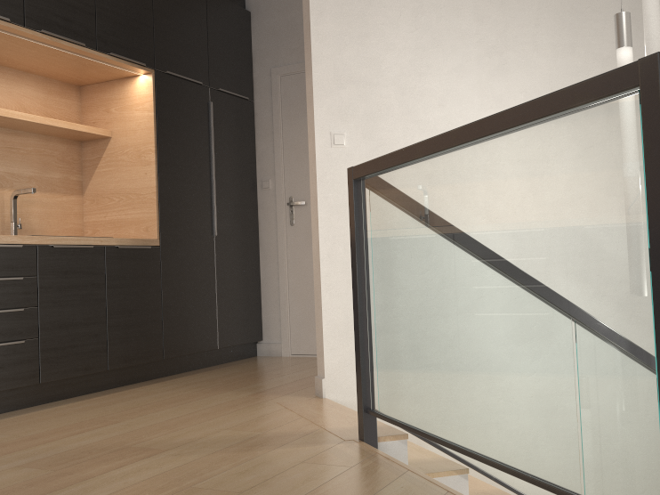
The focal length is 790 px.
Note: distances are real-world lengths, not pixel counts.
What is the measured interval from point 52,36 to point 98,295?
1.39 meters

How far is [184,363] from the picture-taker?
504cm

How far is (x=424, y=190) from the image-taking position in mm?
2409

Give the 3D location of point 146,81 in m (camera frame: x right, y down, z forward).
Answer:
(-1.14, -1.03, 4.81)

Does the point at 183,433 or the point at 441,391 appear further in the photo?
the point at 183,433

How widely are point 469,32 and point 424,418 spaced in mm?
2456

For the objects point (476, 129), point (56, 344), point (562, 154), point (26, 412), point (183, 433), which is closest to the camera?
point (562, 154)

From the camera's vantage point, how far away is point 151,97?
4789mm

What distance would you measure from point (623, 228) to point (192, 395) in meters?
2.91

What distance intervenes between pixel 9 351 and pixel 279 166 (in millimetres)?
2630

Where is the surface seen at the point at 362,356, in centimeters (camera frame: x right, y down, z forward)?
(12, 40, 289)

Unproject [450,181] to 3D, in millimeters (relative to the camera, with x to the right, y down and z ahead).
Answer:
(341, -188, 2256)

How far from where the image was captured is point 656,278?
149cm

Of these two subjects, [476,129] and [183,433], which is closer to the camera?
[476,129]

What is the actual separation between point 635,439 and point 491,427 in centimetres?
54

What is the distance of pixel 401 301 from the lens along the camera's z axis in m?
2.59

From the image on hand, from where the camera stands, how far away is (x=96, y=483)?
2400 mm

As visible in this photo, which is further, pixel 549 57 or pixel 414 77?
pixel 549 57

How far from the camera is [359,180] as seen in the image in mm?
2911

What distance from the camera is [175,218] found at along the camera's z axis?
4936mm

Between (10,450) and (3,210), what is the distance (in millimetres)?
1928

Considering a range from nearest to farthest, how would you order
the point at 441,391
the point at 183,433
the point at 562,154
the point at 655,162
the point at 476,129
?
the point at 655,162, the point at 562,154, the point at 476,129, the point at 441,391, the point at 183,433

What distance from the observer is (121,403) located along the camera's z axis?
3884mm
